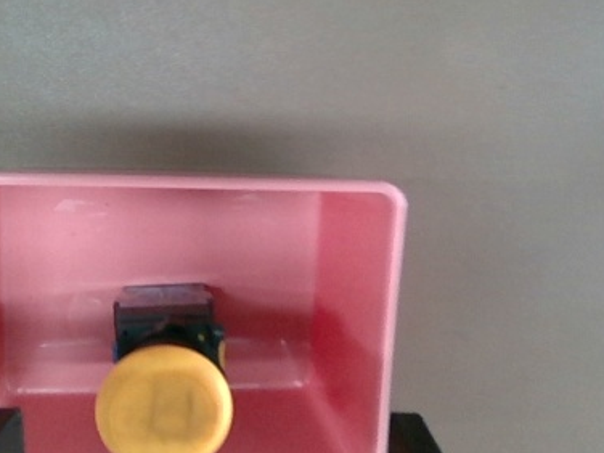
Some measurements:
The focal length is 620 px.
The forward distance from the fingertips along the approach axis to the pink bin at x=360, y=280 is 6 cm.
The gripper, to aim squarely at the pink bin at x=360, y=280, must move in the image up.
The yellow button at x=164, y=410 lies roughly 2 cm from the fingertips.
